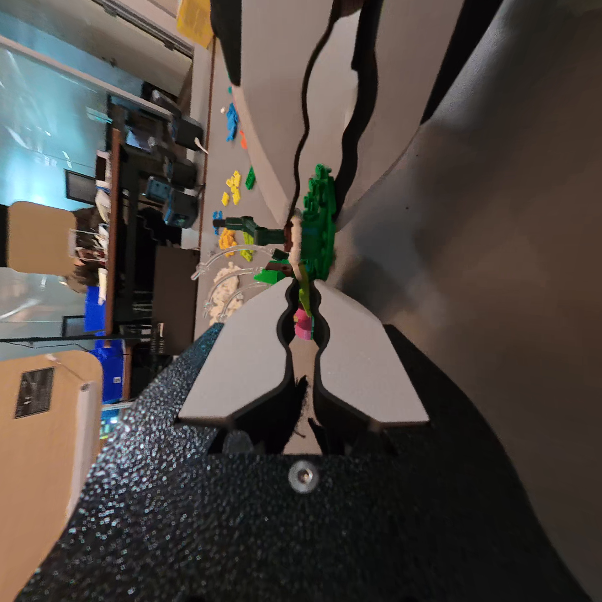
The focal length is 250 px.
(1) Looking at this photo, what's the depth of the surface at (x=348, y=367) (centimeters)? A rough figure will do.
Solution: 8
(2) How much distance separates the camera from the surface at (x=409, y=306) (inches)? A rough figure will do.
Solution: 6
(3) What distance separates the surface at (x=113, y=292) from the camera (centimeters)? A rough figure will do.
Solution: 146
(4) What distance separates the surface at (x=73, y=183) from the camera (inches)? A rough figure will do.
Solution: 80
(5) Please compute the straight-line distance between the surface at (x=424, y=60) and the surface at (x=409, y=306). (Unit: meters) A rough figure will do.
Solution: 0.11
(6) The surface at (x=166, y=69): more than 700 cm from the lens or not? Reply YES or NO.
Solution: NO
